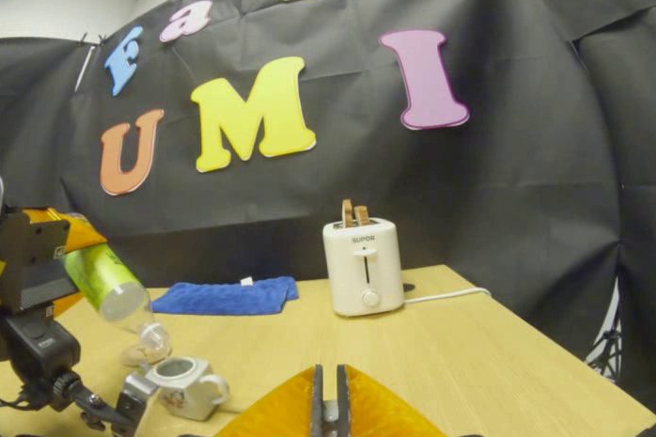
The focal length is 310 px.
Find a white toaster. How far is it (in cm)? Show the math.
Pixel: (358, 242)
Endpoints: (328, 271), (400, 261)
Apparent size = √((400 − 328)² + (271 − 261)²) = 73 px
Physical size ≈ 11.9 cm
Depth = focal length × physical size / apparent size = 310 × 11.9 / 73 = 50.5 cm
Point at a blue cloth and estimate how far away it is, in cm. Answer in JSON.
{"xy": [192, 299], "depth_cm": 66.5}
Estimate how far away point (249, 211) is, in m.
0.782
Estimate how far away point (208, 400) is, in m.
0.255
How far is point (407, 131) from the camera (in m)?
0.632
